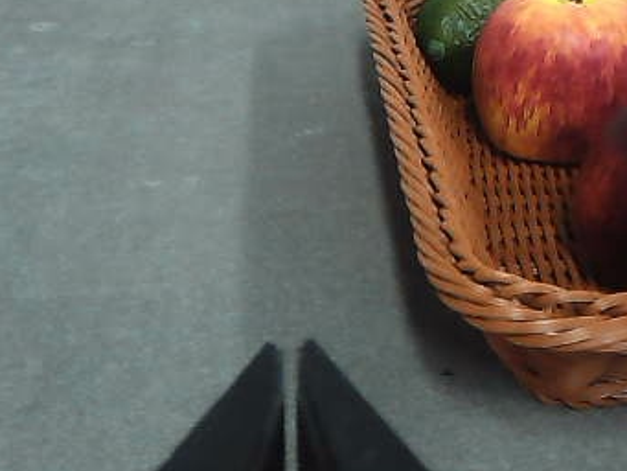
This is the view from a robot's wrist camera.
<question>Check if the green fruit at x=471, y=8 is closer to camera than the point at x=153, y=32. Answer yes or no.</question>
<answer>Yes</answer>
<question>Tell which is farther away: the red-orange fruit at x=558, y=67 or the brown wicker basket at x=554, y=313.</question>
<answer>The red-orange fruit</answer>
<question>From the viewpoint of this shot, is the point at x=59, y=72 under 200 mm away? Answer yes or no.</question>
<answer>No</answer>
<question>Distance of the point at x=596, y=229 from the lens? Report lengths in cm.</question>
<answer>~28 cm</answer>
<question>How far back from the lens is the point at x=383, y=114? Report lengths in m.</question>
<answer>~0.41 m</answer>
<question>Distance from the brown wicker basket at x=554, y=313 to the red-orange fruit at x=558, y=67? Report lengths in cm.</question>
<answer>~13 cm</answer>
